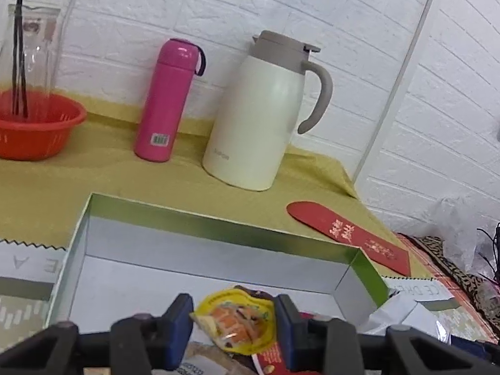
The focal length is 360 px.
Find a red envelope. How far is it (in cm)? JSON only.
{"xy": [347, 234], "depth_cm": 57.0}
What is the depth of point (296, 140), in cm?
72.3
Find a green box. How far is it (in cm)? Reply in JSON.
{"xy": [231, 226], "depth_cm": 32.7}
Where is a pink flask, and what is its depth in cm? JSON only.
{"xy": [166, 101], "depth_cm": 52.9}
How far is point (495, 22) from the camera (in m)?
0.685
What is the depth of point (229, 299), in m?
0.152
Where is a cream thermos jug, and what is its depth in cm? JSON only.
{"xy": [260, 111], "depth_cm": 54.6}
